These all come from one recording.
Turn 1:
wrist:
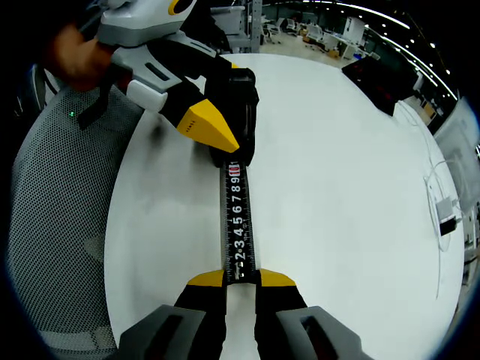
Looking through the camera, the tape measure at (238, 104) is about 12.2 centimeters away.
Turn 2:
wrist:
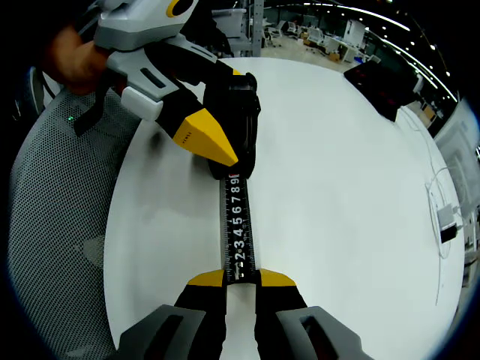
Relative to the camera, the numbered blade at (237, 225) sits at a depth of 12.1 centimeters.
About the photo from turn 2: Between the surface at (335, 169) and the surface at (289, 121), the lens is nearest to the surface at (335, 169).
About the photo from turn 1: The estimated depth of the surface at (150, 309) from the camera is 10.2 centimeters.
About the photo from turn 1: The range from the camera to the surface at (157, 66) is 9.1 centimeters.
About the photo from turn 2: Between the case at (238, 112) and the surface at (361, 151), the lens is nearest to the case at (238, 112).
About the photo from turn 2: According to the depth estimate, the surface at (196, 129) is 10.3 centimeters from the camera.
